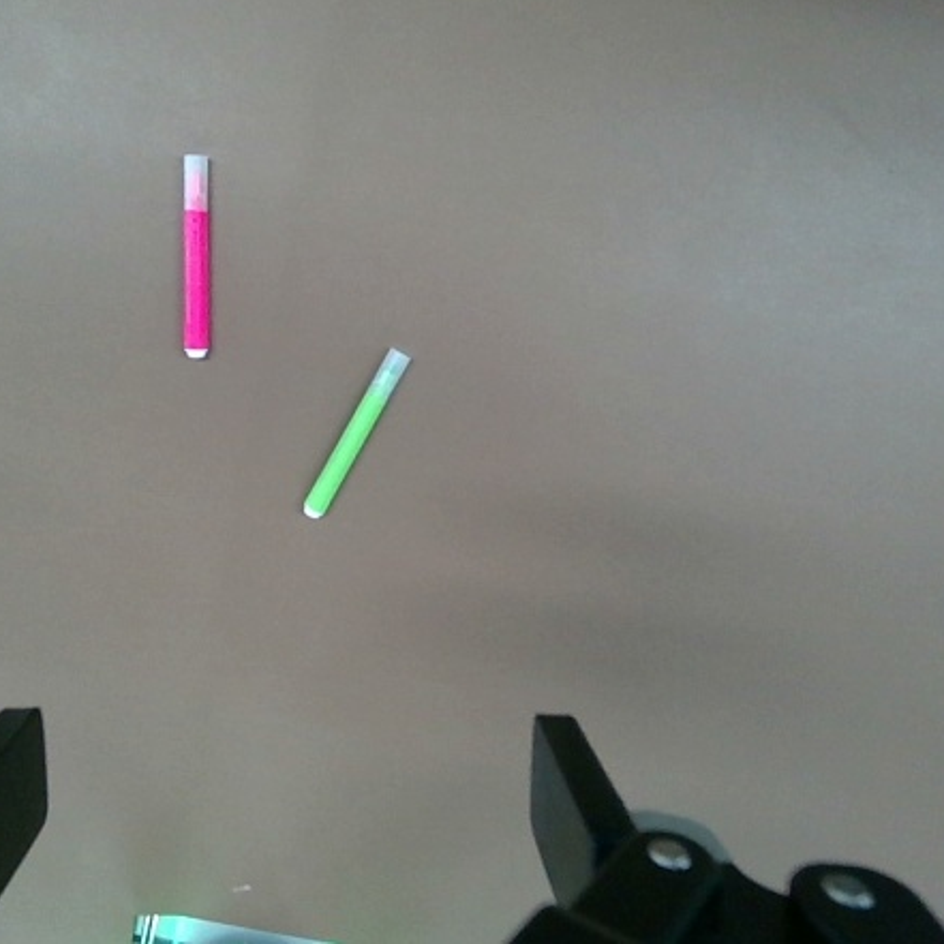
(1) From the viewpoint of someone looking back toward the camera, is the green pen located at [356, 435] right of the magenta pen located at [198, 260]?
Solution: no
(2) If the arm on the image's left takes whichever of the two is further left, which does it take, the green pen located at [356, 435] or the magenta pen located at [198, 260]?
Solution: the magenta pen
